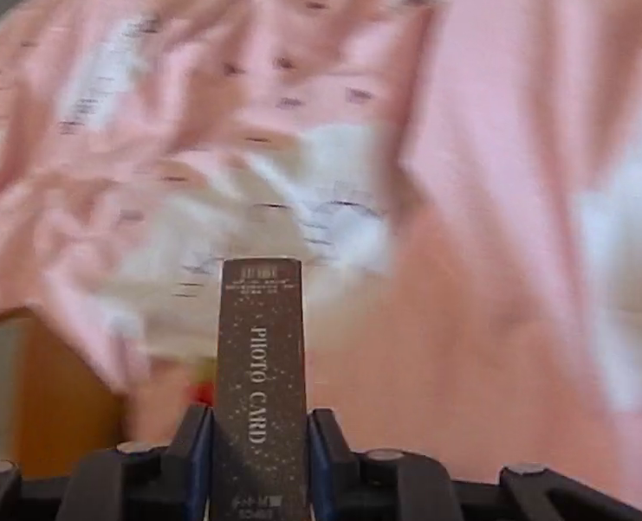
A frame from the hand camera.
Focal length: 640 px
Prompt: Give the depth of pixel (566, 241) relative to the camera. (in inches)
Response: Approximately 10.2 inches

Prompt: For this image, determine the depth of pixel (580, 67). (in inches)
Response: Approximately 10.4 inches

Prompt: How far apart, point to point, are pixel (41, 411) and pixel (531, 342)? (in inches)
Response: Approximately 9.7 inches

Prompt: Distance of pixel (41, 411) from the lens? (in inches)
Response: Approximately 12.2 inches

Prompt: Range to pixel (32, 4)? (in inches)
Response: Approximately 40.4 inches

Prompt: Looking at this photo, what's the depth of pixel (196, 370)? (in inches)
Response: Approximately 14.8 inches

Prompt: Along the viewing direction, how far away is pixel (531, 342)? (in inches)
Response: Approximately 11.0 inches

